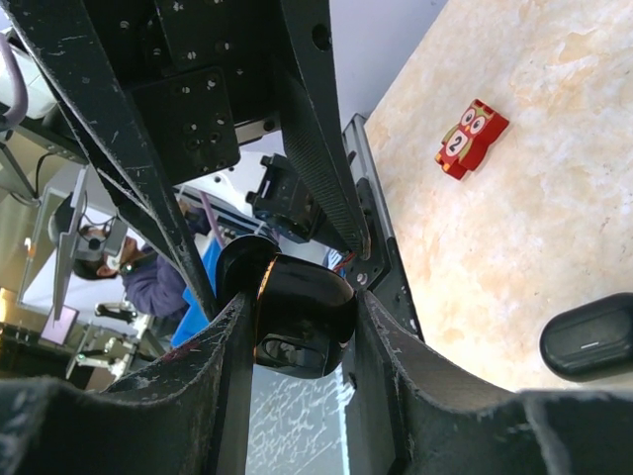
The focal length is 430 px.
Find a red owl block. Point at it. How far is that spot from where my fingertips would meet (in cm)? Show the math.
Where the fingertips would meet: at (308, 299), depth ≈ 14.9 cm
Red owl block: at (466, 142), depth ≈ 40.3 cm
Ahead = object depth - fingertip depth = 40.3 - 14.9 = 25.4 cm
Right of the fingertips ≈ 14.2 cm
Down from the fingertips ≈ -11.3 cm
Distance = √(ahead² + right² + down²) = √(25.4² + 14.2² + (-11.3)²) = 31.2 cm
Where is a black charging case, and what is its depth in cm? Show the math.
Location: (608, 336)
Opposite edges: (598, 300), (615, 374)
Apparent size = √((615 - 598)² + (374 - 300)²) = 76 px
Real size ≈ 3.8 cm
Distance = focal length × real size / apparent size = 430 × 3.8 / 76 = 21.5 cm
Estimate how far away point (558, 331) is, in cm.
23.9
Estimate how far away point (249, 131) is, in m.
0.20
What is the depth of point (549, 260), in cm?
29.2
